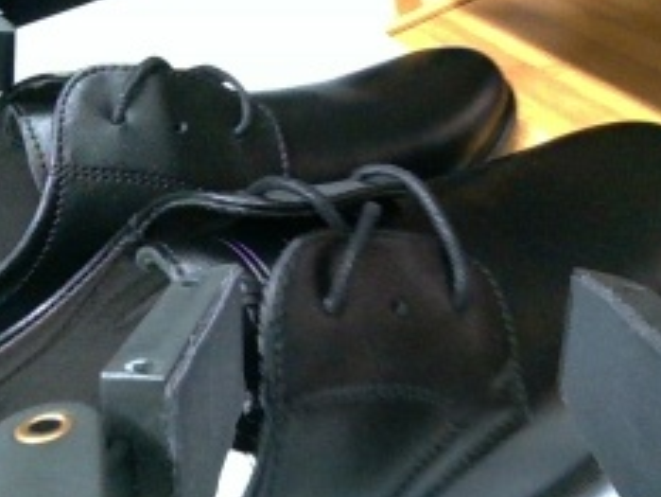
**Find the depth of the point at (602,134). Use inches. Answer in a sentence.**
The point at (602,134) is at a depth of 8.7 inches.

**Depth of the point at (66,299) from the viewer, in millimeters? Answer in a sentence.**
The camera sees the point at (66,299) at a depth of 151 millimeters.

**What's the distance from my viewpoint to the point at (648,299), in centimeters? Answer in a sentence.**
In camera coordinates, the point at (648,299) has a depth of 8.6 centimeters.

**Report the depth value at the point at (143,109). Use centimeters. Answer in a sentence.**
Along the camera's viewing axis, the point at (143,109) is 17.5 centimeters out.

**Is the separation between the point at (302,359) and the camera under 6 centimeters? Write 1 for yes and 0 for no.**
0

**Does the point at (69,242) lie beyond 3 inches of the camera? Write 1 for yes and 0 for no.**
1

